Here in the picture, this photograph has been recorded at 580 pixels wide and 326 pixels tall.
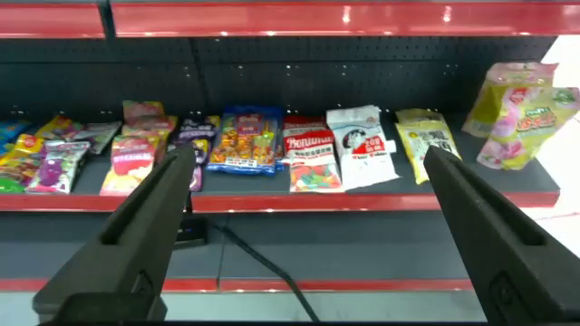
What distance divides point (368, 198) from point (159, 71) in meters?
0.607

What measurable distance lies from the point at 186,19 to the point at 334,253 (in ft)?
2.674

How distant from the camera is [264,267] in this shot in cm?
94.8

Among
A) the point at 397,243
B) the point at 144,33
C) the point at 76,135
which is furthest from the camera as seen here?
the point at 397,243

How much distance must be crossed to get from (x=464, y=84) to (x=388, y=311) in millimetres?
710

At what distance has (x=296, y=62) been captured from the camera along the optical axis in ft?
2.423

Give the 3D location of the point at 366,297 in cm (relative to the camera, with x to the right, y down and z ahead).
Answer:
(25.8, 41.6, 96.1)

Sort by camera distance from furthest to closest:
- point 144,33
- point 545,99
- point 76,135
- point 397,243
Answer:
1. point 397,243
2. point 76,135
3. point 545,99
4. point 144,33

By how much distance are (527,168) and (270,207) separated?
2.093 feet

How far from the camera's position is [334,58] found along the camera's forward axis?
73.2cm

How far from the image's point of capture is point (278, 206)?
66.8 centimetres

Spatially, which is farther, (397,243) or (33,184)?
(397,243)

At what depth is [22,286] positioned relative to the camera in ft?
3.061

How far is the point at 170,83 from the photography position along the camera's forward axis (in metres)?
0.785

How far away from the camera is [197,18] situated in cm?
37.5

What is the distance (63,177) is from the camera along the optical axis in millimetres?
681

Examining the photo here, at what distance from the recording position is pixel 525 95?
627mm

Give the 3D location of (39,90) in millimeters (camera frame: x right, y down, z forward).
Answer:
(-665, -214, 803)

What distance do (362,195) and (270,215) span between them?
0.464 metres

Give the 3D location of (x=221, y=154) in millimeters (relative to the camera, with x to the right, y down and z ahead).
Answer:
(-154, -34, 705)

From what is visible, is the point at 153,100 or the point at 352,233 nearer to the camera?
the point at 153,100

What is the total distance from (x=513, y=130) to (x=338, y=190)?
1.336 feet

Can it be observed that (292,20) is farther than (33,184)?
No
